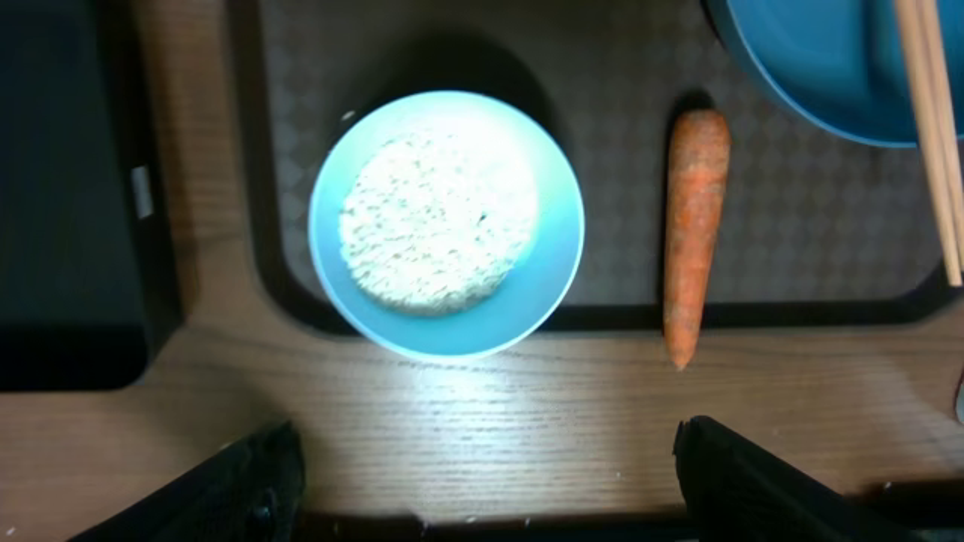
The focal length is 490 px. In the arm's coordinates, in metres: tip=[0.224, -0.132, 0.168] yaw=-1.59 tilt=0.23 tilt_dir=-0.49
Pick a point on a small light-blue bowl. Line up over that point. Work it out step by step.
Small light-blue bowl: at (470, 333)
Spot straight below the gripper: (451, 260)
Gap right in the picture ≈ 0.008 m
Gap up in the picture ≈ -0.034 m
Picture right, in the arm's axes = (cos(yaw), sin(yaw)) = (cos(-1.59), sin(-1.59)) = (-0.019, -1.000)
Picture up, in the arm's axes = (-sin(yaw), cos(yaw)) = (1.000, -0.019)
Move = gap right · picture right + gap up · picture up = 0.008 · (-0.019, -1.000) + (-0.034) · (1.000, -0.019) = (-0.034, -0.007) m
Goal = tip + move = (0.224, -0.132) + (-0.034, -0.007) = (0.190, -0.139) m
Distance to move = √((-0.034)² + (-0.007)²) = 0.035 m
Lined up before moving (within 0.02 m)? 0.035 ≥ 0.02, so no
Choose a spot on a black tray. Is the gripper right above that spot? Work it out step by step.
Black tray: at (829, 247)
Spot straight below the gripper: (451, 260)
Gap right in the picture ≈ 0.218 m
Gap up in the picture ≈ 0.001 m
Picture right, in the arm's axes = (cos(yaw), sin(yaw)) = (cos(-1.59), sin(-1.59)) = (-0.019, -1.000)
Picture up, in the arm's axes = (-sin(yaw), cos(yaw)) = (1.000, -0.019)
Move = gap right · picture right + gap up · picture up = 0.218 · (-0.019, -1.000) + 0.001 · (1.000, -0.019) = (-0.003, -0.218) m
Goal = tip + move = (0.224, -0.132) + (-0.003, -0.218) = (0.221, -0.350) m
Distance to move = √((-0.003)² + (-0.218)²) = 0.218 m
Lined up (within 0.02 m)? 0.218 ≥ 0.02, so no
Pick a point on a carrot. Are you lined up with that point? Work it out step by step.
Carrot: at (701, 134)
Spot straight below the gripper: (451, 260)
Gap right in the picture ≈ 0.118 m
Gap up in the picture ≈ 0.062 m
Picture right, in the arm's axes = (cos(yaw), sin(yaw)) = (cos(-1.59), sin(-1.59)) = (-0.019, -1.000)
Picture up, in the arm's axes = (-sin(yaw), cos(yaw)) = (1.000, -0.019)
Move = gap right · picture right + gap up · picture up = 0.118 · (-0.019, -1.000) + 0.062 · (1.000, -0.019) = (0.060, -0.119) m
Goal = tip + move = (0.224, -0.132) + (0.060, -0.119) = (0.284, -0.251) m
Distance to move = √(0.060² + (-0.119)²) = 0.133 m
Lined up (within 0.02 m)? 0.133 ≥ 0.02, so no
